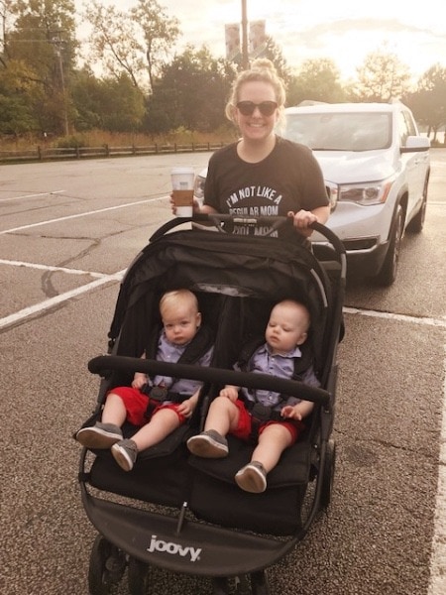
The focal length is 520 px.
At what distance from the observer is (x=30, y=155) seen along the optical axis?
2903cm

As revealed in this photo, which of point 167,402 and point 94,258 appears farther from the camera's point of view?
point 94,258

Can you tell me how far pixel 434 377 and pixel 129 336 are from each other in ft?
7.55

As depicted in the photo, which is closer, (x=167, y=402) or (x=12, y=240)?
(x=167, y=402)

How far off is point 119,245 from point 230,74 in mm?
54533

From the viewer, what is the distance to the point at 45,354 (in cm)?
415

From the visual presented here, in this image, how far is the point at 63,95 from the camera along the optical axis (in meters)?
40.9

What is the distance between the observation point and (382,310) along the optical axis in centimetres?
497

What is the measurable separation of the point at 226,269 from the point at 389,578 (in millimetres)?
1504

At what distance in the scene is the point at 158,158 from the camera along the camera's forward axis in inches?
1190

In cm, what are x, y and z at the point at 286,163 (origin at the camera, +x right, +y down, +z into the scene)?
(36, -75, 291)

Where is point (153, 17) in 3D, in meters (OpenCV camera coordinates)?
(-7.25, -29.05, 53.97)

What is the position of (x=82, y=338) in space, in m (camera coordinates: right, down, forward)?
(-1.20, 0.35, 4.45)

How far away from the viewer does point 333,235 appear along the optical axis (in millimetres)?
2459

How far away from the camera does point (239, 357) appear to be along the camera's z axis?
2.51 meters

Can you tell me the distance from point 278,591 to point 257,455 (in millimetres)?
588

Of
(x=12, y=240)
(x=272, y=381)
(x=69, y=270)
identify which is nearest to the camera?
(x=272, y=381)

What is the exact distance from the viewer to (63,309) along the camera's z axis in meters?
5.10

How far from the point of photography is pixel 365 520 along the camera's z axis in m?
2.42

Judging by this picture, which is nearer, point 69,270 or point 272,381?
point 272,381

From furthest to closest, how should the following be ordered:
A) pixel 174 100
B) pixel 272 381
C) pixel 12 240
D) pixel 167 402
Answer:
pixel 174 100 → pixel 12 240 → pixel 167 402 → pixel 272 381

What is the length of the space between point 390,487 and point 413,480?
0.14 meters

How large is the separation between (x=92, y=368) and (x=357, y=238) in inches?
135
